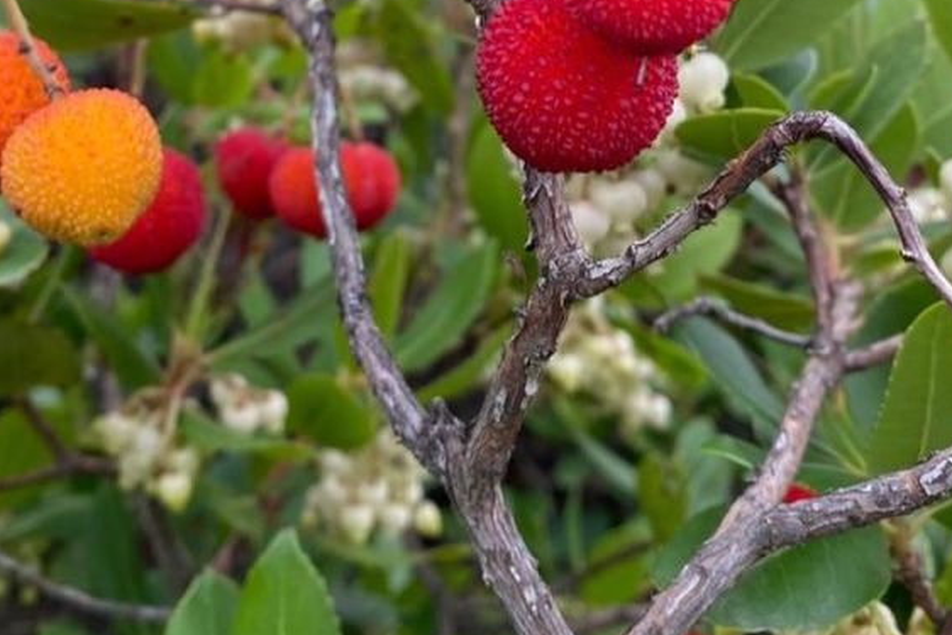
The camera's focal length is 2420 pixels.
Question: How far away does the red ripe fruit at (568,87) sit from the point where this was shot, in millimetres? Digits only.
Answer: 225

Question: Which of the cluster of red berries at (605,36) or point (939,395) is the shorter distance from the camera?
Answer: cluster of red berries at (605,36)

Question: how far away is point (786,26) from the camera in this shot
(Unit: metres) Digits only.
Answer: 0.312

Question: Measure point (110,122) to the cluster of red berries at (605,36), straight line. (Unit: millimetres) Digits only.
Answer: 64

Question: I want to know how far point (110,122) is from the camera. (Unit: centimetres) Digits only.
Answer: 26.1

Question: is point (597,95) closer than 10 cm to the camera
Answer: no

